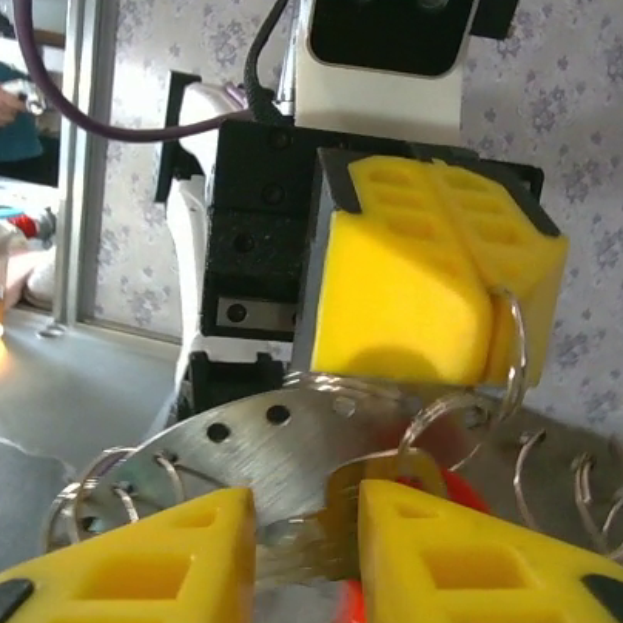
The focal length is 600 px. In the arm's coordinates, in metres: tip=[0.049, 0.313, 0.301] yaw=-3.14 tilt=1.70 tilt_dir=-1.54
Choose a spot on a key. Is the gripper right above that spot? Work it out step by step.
Key: at (304, 548)
Where the gripper would land: (304, 530)
Gap right in the image ≈ 0.001 m
Gap up in the image ≈ 0.004 m
Image right, in the arm's axes = (cos(yaw), sin(yaw)) = (cos(-3.14), sin(-3.14)) = (-1.000, -0.002)
Image up, in the arm's axes = (-sin(yaw), cos(yaw)) = (0.002, -1.000)
Move = gap right · image right + gap up · image up = 0.001 · (-1.000, -0.002) + 0.004 · (0.002, -1.000) = (-0.001, -0.004) m
Target = tip + move = (0.049, 0.313) + (-0.001, -0.004) = (0.048, 0.309) m
Length of the move = √((-0.001)² + (-0.004)²) = 0.004 m
Lined up (within 0.02 m)? 0.004 < 0.02, so yes
